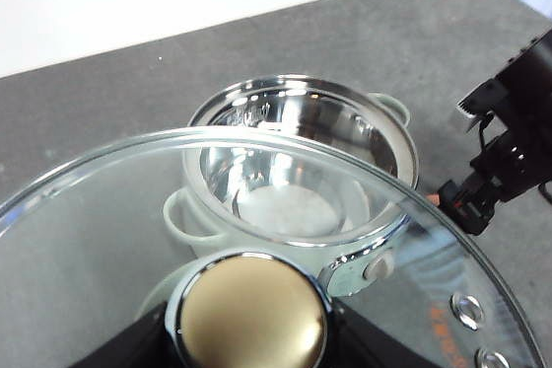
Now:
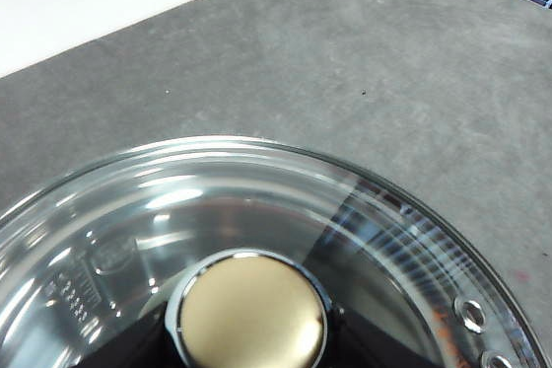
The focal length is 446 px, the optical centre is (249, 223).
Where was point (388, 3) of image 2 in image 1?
[460, 21]
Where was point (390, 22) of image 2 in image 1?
[456, 34]
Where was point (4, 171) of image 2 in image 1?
[186, 84]
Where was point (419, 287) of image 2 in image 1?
moved
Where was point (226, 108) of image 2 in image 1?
[323, 71]
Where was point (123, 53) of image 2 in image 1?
[264, 28]
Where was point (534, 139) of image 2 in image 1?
hidden
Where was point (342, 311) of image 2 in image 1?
on the gripper
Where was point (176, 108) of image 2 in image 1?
[292, 66]
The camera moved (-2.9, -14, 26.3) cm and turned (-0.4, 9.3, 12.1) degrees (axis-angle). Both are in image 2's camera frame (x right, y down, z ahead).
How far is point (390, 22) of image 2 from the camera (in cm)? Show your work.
In image 1: (456, 34)
Lens distortion: small
With the camera's turn undone = (456, 34) rotated by (0.4, -9.3, -12.1) degrees = (333, 10)
Parallax in x = 333 - 390 = -57 px
Pixels from centre = 333 - 249 = 84 px
Depth = (focal length × move right - pixels from centre × move ahead) / parallax = (446 × (-2.9) - 84 × 26.3) / (-57) = (-1293.4 - 2209.2) / (-57) = -3502.6 / (-57) = 61.4 cm
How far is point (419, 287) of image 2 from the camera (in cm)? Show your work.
In image 1: it moved, so can't triangulate
Depth ≈ 18.8 cm
